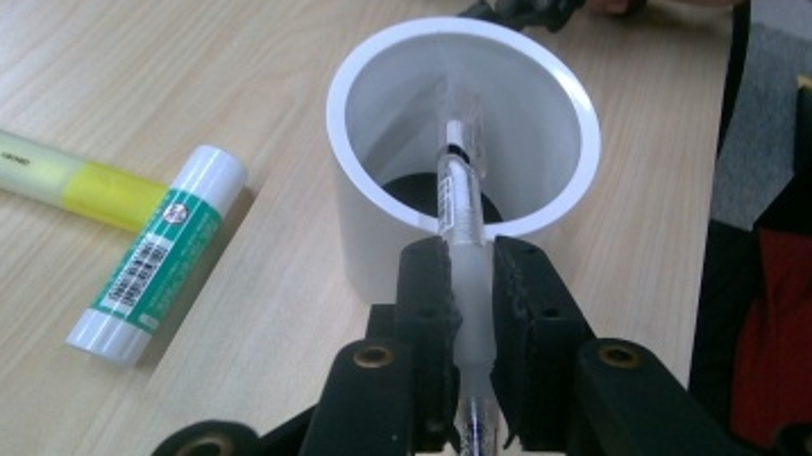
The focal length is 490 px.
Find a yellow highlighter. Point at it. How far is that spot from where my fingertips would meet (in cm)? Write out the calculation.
Where the fingertips would meet: at (464, 280), depth: about 11.4 cm
Yellow highlighter: at (44, 173), depth: about 21.2 cm
Forward = object depth - fingertip depth = 21.2 - 11.4 = 9.8 cm
Right of the fingertips: about -17.4 cm
Down from the fingertips: about -4.0 cm
Distance = sqrt(forward^2 + right^2 + down^2) = sqrt(9.8^2 + (-17.4)^2 + (-4.0)^2) = 20.4 cm
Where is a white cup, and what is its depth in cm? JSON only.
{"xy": [361, 223], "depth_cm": 15.7}
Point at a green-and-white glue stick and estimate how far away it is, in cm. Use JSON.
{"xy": [155, 252], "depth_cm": 19.4}
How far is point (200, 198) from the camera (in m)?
0.208
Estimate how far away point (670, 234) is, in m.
0.258
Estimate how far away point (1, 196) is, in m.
0.222
